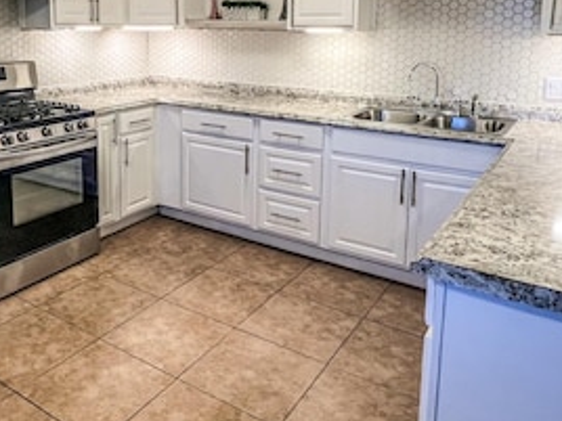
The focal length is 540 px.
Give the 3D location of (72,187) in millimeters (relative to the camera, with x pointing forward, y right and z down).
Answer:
(3137, -1263, -145)

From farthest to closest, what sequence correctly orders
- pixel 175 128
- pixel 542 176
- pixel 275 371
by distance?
1. pixel 175 128
2. pixel 275 371
3. pixel 542 176

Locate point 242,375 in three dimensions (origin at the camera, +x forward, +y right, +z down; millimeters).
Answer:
(2520, -197, 676)

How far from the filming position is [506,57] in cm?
324

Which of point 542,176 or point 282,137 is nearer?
point 542,176

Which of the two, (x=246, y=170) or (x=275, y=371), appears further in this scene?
(x=246, y=170)

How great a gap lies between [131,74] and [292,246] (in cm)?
194

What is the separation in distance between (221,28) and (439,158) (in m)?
1.69

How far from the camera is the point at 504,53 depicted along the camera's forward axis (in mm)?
3237

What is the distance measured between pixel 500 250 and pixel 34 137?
2.33 metres

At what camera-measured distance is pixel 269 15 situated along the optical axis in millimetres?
3792

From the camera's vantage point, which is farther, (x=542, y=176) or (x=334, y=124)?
(x=334, y=124)

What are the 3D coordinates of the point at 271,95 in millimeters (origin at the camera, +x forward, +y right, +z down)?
(4017, -90, -881)

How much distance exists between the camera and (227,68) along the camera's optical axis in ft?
13.6

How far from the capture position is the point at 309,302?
317cm

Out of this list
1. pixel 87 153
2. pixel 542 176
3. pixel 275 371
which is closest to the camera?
pixel 542 176

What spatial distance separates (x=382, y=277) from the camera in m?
3.52

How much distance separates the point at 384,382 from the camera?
258 centimetres

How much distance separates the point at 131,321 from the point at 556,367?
6.54 ft

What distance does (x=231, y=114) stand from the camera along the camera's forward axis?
3.54 m

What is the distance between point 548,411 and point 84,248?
8.71ft

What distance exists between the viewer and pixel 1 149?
2.61 meters

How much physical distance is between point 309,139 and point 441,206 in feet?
2.64
